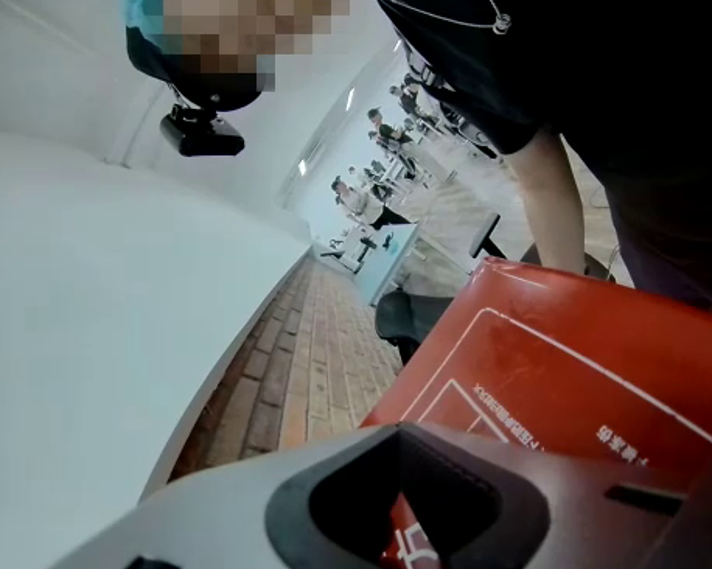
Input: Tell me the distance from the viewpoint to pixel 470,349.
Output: About 11.0 centimetres
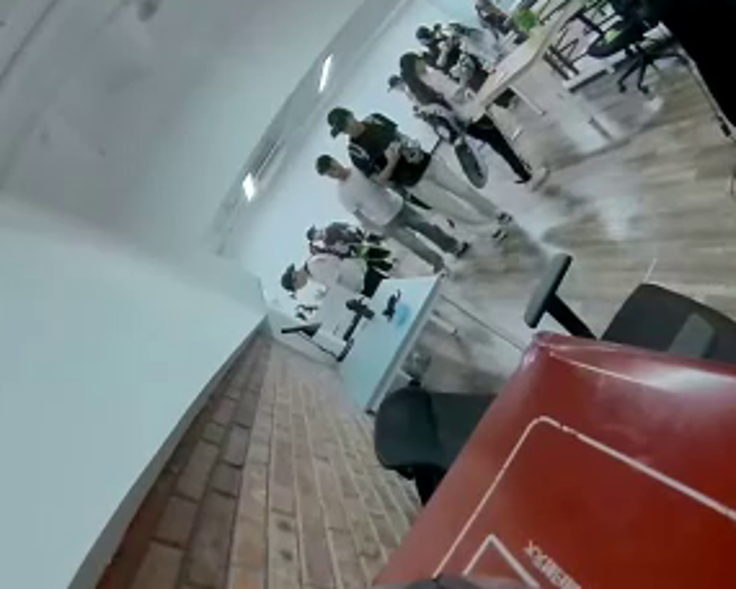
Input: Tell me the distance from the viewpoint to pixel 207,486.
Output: About 63.2 centimetres
